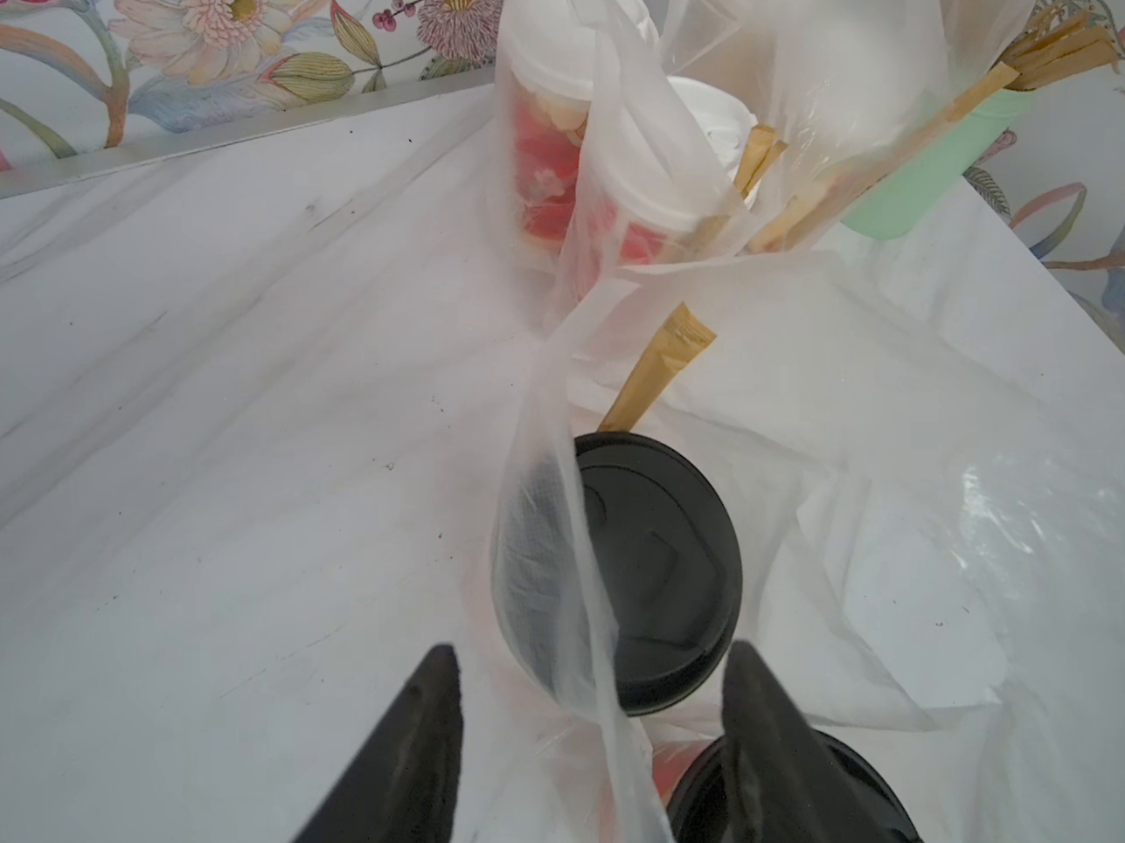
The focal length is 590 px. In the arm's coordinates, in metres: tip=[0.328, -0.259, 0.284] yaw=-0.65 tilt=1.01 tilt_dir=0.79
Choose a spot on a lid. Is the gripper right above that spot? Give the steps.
Lid: at (663, 535)
Going straight down, the gripper lands at: (498, 699)
Error right in the picture: about 0.043 m
Error up in the picture: about 0.045 m
Picture right, in the arm's axes = (cos(yaw), sin(yaw)) = (cos(-0.65), sin(-0.65)) = (0.796, -0.605)
Picture up, in the arm's axes = (-sin(yaw), cos(yaw)) = (0.605, 0.796)
Move = error right * picture right + error up * picture up = 0.043 * (0.796, -0.605) + 0.045 * (0.605, 0.796) = (0.061, 0.010) m
New position = tip + move = (0.328, -0.259) + (0.061, 0.010) = (0.389, -0.249) m
Length of the move = sqrt(0.061^2 + 0.010^2) = 0.062 m
Lined up (within 0.02 m)? 0.062 >= 0.02, so no
